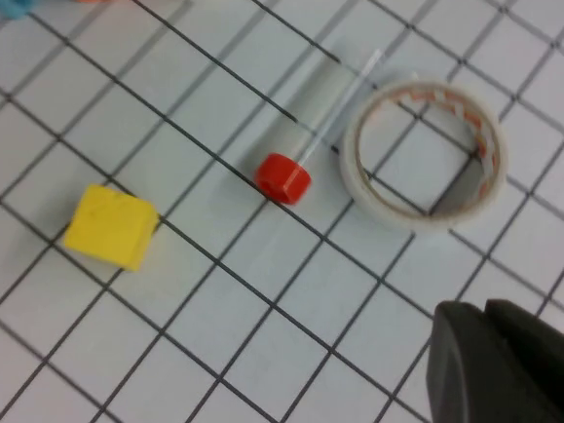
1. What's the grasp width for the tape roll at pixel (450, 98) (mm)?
Approx. 94 millimetres.
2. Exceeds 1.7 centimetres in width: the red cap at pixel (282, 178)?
Yes.
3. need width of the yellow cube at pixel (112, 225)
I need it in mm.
Approx. 41 millimetres.
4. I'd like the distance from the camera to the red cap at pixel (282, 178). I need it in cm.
Approx. 32.5 centimetres.
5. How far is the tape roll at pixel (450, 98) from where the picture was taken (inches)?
Approx. 14.0 inches.
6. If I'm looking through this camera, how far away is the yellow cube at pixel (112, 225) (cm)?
Approx. 30.6 centimetres.
